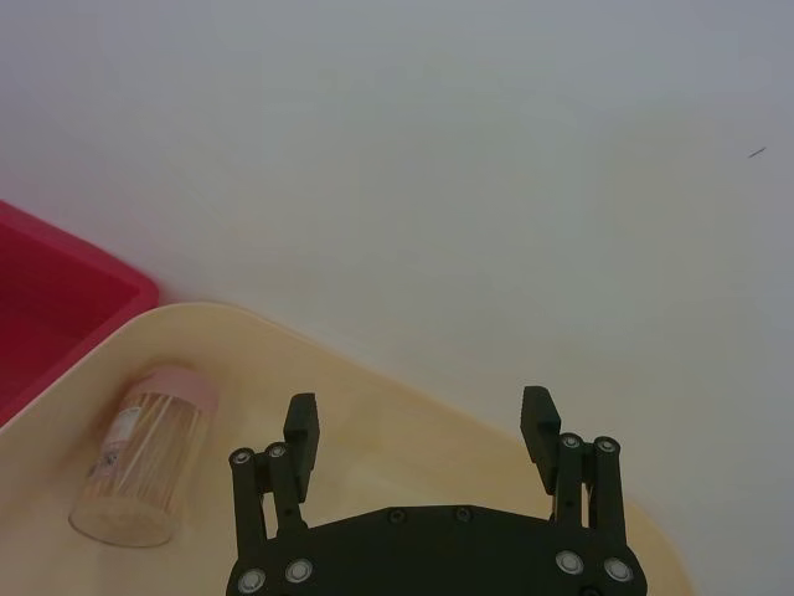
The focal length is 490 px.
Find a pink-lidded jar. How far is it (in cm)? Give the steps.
Position in the image: (128, 505)
Edges: (106, 437), (190, 475)
Apparent span = sqrt((190 - 106)^2 + (475 - 437)^2) = 92 px
Physical span ≈ 4.3 cm
Depth = focal length * physical span / apparent span = 490 * 4.3 / 92 = 22.9 cm
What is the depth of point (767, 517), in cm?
28.6
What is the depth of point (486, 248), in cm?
24.3
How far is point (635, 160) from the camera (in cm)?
20.3
